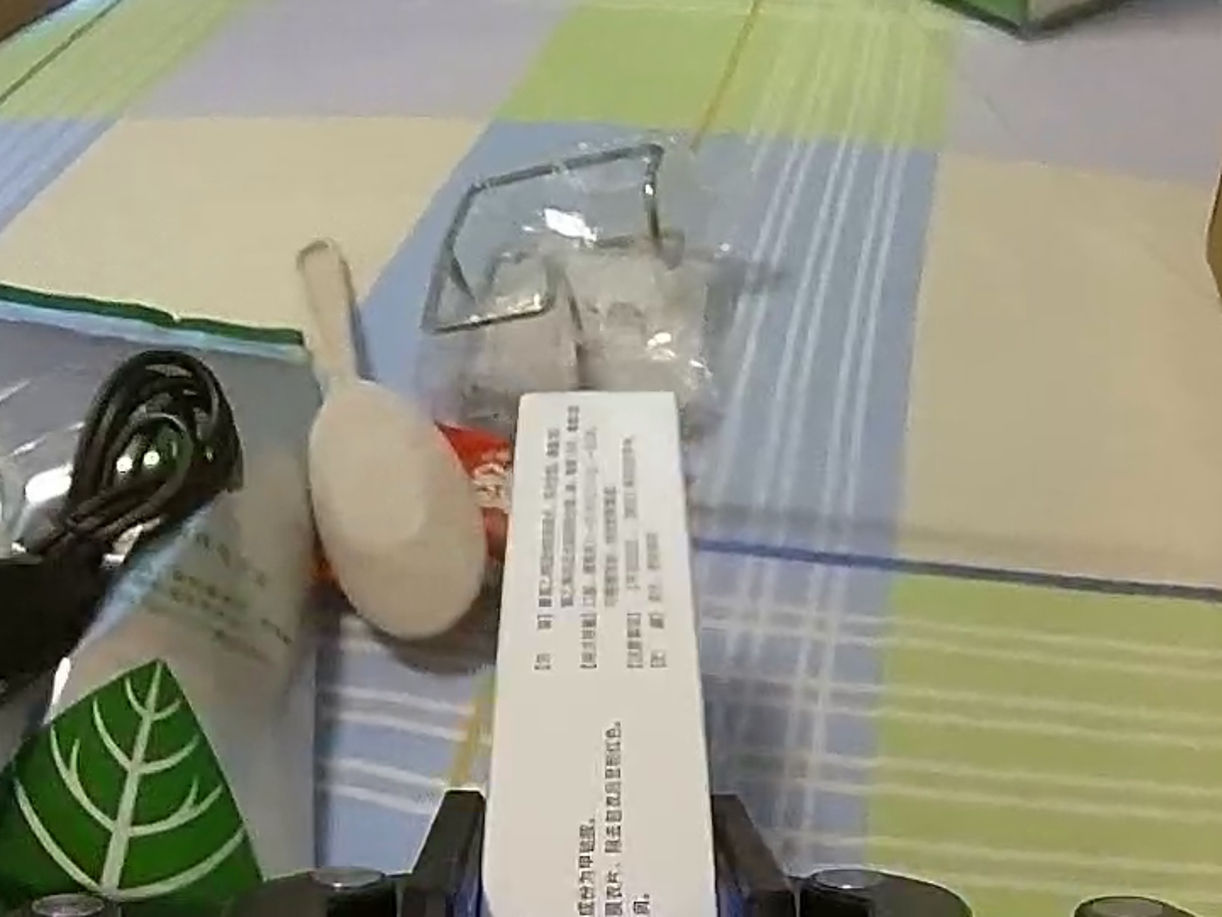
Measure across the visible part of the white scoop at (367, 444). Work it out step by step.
True size ≈ 2.9 cm
Edge pixels: (307, 475), (429, 413)
Apparent size = √((429 − 307)² + (475 − 413)²) = 137 px
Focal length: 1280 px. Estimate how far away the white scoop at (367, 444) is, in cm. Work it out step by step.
Depth = focal length × true size / apparent size = 1280 × 2.9 / 137 = 27.1 cm
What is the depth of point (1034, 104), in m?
0.397
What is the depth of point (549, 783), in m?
0.126
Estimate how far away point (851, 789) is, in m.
0.225
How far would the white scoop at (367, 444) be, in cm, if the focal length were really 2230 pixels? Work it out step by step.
Depth = focal length × true size / apparent size = 2230 × 2.9 / 137 = 47.2 cm
